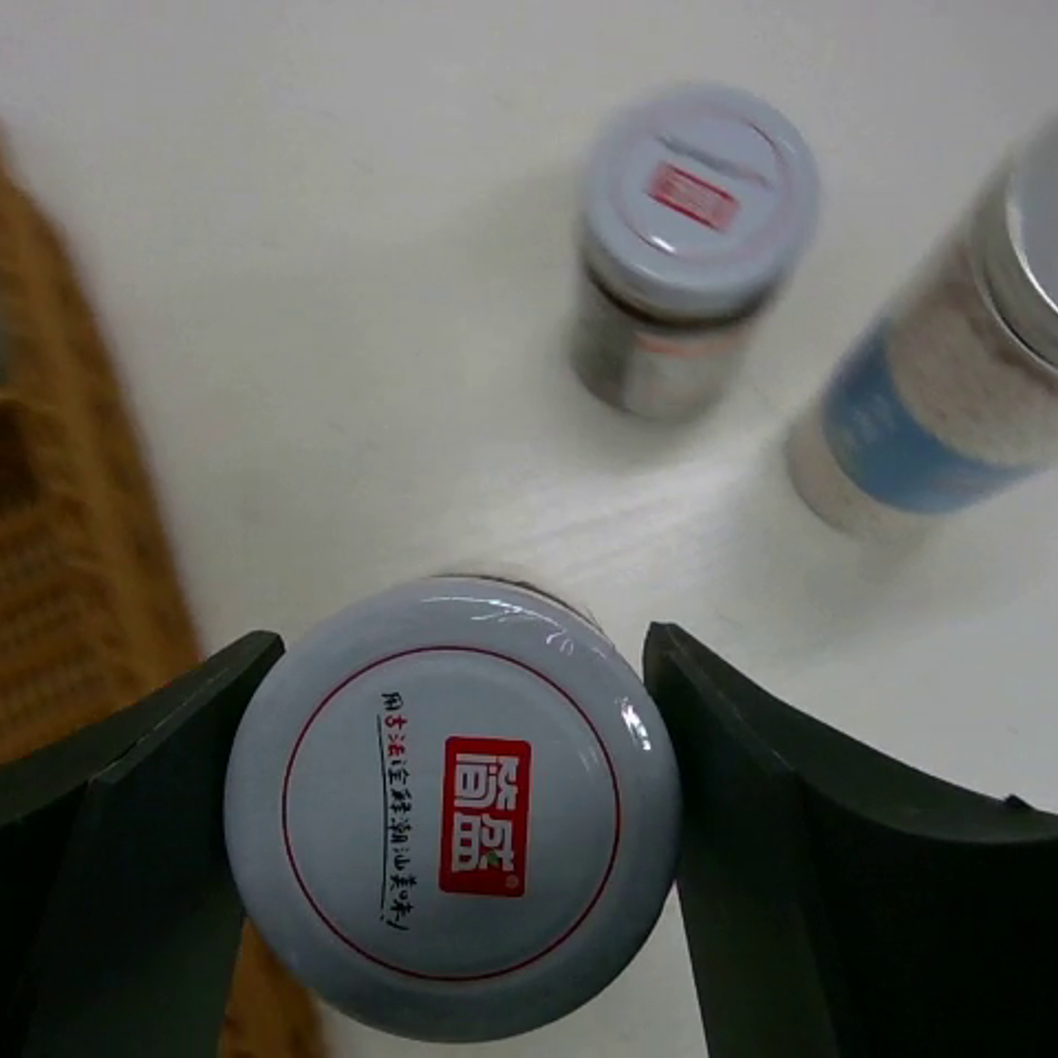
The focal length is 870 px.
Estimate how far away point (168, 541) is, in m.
0.306
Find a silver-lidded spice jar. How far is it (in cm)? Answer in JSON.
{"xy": [1041, 336], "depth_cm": 15.8}
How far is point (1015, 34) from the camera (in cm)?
33.5
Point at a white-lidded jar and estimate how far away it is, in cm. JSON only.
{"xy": [702, 192], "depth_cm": 22.0}
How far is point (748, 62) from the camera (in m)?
0.338
